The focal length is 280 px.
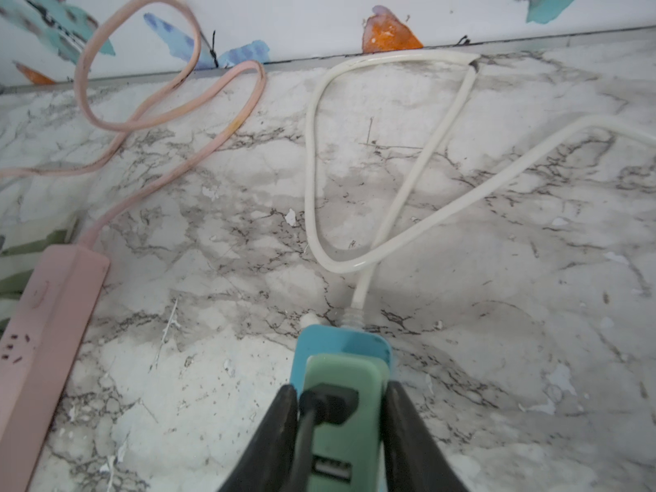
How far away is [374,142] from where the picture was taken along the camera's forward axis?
210 millimetres

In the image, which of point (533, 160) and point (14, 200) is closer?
point (533, 160)

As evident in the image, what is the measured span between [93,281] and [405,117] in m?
0.277

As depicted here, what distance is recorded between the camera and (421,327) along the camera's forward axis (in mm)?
157

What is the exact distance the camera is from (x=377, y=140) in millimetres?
209

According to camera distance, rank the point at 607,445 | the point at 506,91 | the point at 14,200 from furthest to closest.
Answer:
the point at 14,200, the point at 506,91, the point at 607,445

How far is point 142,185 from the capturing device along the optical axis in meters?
0.266

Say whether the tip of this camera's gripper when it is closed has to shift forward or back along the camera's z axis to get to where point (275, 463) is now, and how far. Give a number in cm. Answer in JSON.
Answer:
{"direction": "back", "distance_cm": 2.8}

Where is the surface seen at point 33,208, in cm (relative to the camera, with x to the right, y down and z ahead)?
(-31.5, -3.7, 30.0)

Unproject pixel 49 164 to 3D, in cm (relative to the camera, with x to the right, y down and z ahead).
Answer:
(-32.1, -8.7, 32.2)

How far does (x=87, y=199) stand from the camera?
280 millimetres

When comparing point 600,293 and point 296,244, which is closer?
point 600,293

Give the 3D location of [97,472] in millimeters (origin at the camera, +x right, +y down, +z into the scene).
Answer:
(-148, 136, 181)

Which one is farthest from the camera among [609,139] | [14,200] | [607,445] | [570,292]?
[14,200]

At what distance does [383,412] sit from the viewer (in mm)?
83

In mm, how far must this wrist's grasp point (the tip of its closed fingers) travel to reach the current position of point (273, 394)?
87

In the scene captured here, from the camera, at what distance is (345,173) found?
207 mm

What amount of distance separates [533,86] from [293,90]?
190 millimetres

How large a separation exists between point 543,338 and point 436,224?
7.9cm

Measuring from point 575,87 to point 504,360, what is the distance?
0.175m

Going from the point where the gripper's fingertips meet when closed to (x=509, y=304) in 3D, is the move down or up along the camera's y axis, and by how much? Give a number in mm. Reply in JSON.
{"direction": "up", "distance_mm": 20}

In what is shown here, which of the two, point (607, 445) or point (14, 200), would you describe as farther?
point (14, 200)

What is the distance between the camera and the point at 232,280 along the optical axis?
203mm

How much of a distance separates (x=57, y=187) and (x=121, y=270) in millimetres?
157

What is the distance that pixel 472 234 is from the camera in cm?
16.7

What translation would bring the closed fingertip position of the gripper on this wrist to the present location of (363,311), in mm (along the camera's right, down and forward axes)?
(20, -13, 73)

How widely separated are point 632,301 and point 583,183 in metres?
0.065
